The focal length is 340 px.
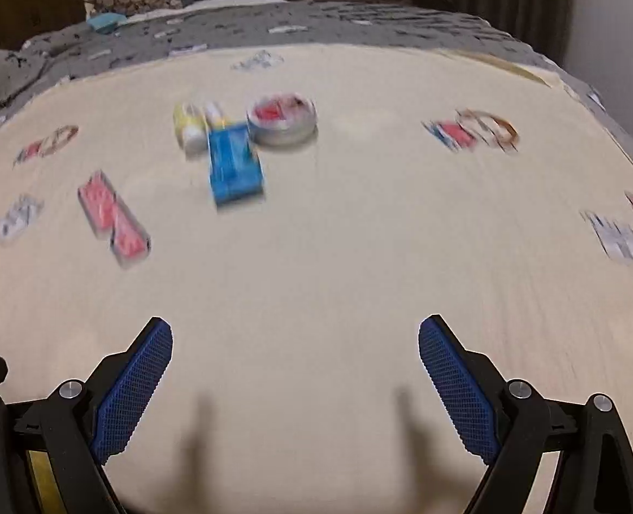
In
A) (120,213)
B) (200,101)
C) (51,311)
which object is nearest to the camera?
(51,311)

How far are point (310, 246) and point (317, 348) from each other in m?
0.073

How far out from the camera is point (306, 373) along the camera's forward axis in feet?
0.547

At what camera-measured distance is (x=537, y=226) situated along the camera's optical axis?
228 mm

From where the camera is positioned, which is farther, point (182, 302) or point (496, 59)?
point (496, 59)

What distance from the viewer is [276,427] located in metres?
0.149

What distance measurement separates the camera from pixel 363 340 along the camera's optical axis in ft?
0.584

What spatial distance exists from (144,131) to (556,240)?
440 millimetres

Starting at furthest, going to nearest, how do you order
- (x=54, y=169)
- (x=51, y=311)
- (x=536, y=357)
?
(x=54, y=169) > (x=51, y=311) > (x=536, y=357)

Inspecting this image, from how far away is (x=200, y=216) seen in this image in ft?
0.796

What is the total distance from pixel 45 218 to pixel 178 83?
1.018 feet

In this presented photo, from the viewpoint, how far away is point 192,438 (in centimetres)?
14.4

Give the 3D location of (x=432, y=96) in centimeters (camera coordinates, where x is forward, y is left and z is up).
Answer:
(37.9, -15.5, 20.4)

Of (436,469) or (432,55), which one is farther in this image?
(432,55)

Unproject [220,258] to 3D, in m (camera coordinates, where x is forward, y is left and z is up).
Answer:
(0.216, 0.064, -0.002)

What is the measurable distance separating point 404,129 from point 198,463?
13.17 inches

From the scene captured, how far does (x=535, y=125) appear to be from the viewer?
1.107 feet

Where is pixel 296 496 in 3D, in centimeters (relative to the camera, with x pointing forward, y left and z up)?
(13.0, 0.7, -11.5)

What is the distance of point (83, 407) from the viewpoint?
0.061 metres

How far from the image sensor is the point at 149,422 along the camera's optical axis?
0.481ft

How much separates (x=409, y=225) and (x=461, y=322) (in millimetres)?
82

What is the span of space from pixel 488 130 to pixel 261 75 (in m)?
0.320

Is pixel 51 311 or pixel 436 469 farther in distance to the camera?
pixel 51 311
